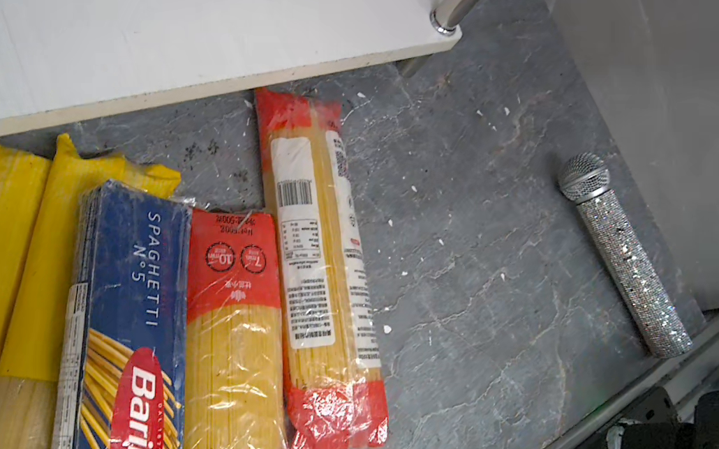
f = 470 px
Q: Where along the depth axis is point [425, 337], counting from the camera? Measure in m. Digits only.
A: 0.427
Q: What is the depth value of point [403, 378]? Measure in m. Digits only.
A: 0.400
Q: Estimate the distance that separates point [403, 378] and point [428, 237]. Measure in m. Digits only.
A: 0.134
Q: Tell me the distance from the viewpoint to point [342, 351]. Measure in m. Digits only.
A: 0.346
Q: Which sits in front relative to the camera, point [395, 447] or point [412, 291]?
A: point [395, 447]
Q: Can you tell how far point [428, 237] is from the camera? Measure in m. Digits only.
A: 0.470
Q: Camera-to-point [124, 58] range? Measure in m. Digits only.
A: 0.304
